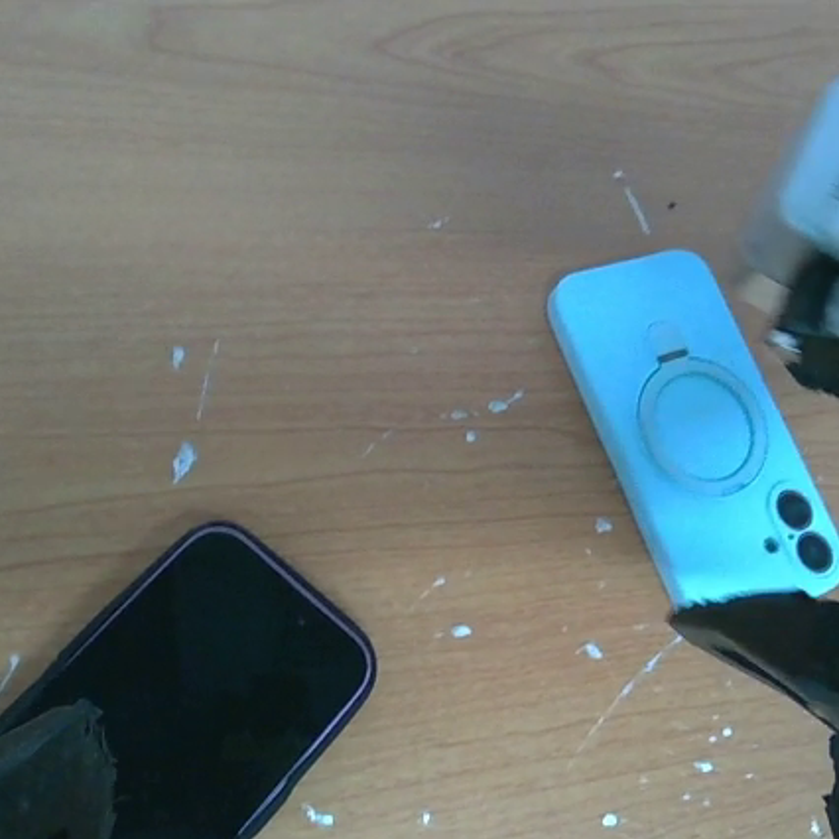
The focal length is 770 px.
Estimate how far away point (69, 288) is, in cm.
26.3
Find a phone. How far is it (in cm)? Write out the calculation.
Location: (221, 670)
Edges: (65, 650), (265, 823)
Apparent size = √((265 − 65)² + (823 − 650)²) = 264 px
Physical size ≈ 7.6 cm
Distance = focal length × physical size ÷ apparent size = 770 × 7.6 ÷ 264 = 22.2 cm
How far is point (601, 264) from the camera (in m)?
0.323
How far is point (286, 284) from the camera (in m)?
0.284
